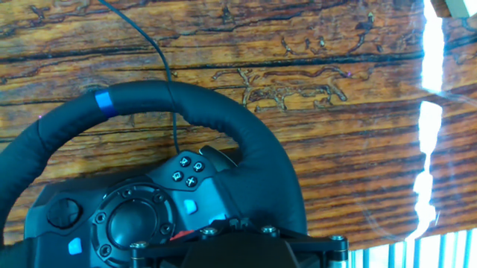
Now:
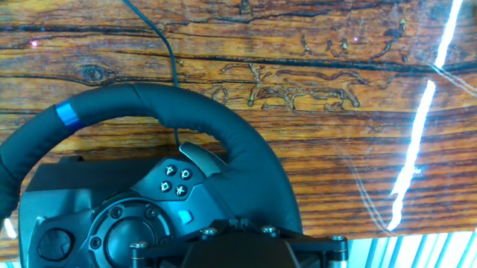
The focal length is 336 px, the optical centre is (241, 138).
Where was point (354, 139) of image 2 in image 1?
[348, 134]
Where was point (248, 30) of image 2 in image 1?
[233, 37]
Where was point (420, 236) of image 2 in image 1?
[438, 236]
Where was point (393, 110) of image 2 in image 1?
[379, 100]
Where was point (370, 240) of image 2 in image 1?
[386, 247]
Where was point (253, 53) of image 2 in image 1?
[239, 59]
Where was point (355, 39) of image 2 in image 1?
[330, 35]
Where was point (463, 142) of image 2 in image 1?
[456, 126]
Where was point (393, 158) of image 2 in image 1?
[390, 150]
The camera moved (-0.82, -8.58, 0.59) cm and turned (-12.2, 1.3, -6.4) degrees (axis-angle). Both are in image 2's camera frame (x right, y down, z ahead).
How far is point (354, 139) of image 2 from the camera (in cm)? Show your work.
Match in image 1: (348, 134)
Lens distortion: small
Corrected for the turn = (348, 134) rotated by (12.2, -1.3, 6.4) degrees = (346, 73)
Shift in y = 73 - 139 = -66 px
Pixels from centre = 73 - 138 = -65 px
Depth = (focal length × move down - pixels from centre × move ahead) / shift = (336 × (-8.58) - (-65) × 0.59) / (-66) = (-2882.88 - (-38.35)) / (-66) = -2844.53 / (-66) = 43.1 cm
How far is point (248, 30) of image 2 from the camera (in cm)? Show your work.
Match in image 1: (233, 37)
Lens distortion: small
Corrected for the turn = (233, 37) rotated by (12.2, -1.3, 6.4) degrees = (241, -48)
Shift in y = -48 - 30 = -78 px
Pixels from centre = -48 - 138 = -186 px
Depth = (focal length × move down - pixels from centre × move ahead) / shift = (336 × (-8.58) - (-186) × 0.59) / (-78) = (-2882.88 - (-109.74)) / (-78) = -2773.14 / (-78) = 35.6 cm
